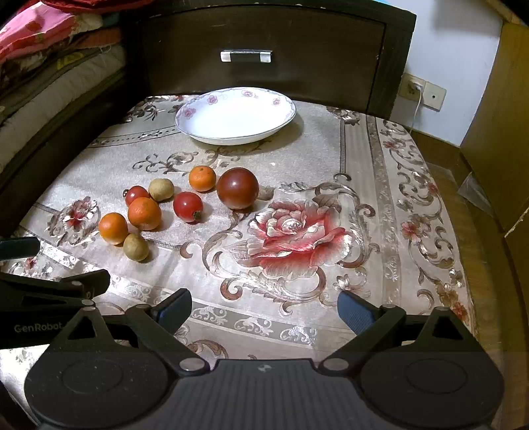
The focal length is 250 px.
Check whether the width of the brownish-tan round fruit at (237, 187) is under 9 cm.
=> Yes.
Find the distance between the dark tomato at (188, 206) and the camera. Measure in cm. Just the number.
=> 22.7
Distance of the small olive-brown round fruit at (135, 245) from the lens? Measure in cm. Just the number.
=> 19.8
